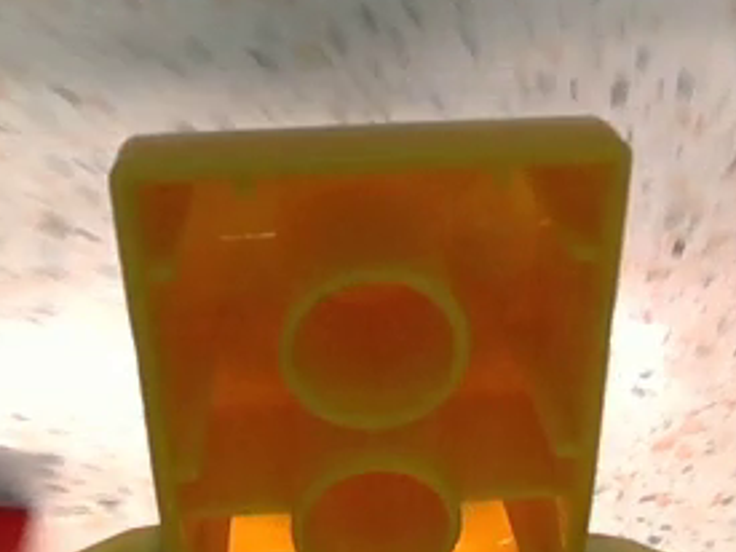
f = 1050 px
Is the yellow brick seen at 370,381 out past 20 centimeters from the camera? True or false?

False.

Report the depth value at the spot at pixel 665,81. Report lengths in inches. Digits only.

5.9

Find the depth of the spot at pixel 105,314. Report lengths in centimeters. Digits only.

15.5

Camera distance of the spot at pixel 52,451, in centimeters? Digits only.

16.3

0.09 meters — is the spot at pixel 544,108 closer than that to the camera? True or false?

False.

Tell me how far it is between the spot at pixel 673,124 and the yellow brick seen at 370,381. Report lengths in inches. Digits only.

3.8

